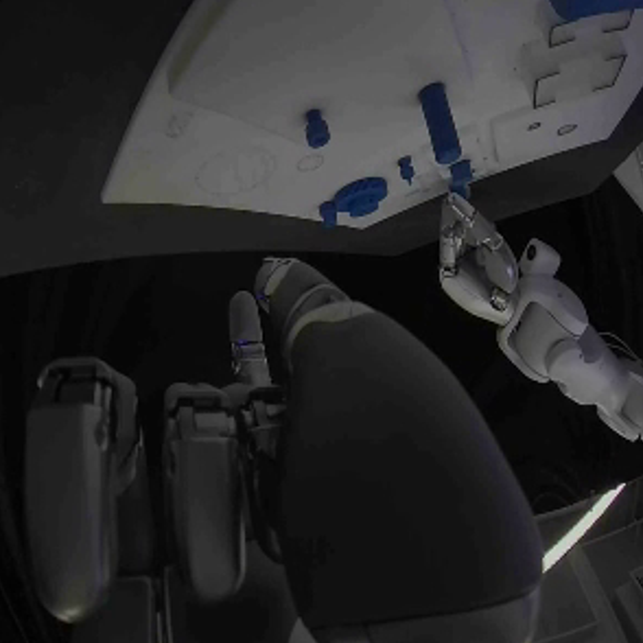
Prompt: Which sits in front relative to the camera, the spot at pixel [211, 117] or the spot at pixel [342, 193]?
Response: spot at pixel [211, 117]

Prompt: Between the spot at pixel [186, 108] and the spot at pixel [493, 206], what's closest to the camera?
Response: spot at pixel [186, 108]

Prompt: If you measured straight from the spot at pixel [493, 206] to the spot at pixel [521, 176] with a ruler, what would you get in cm?
Response: 15.3

Prompt: Which is closer: the spot at pixel [300, 88], the spot at pixel [521, 176]?
Response: spot at pixel [300, 88]

Prompt: What's the depth to the spot at pixel [95, 149] in cm?
Response: 13.6

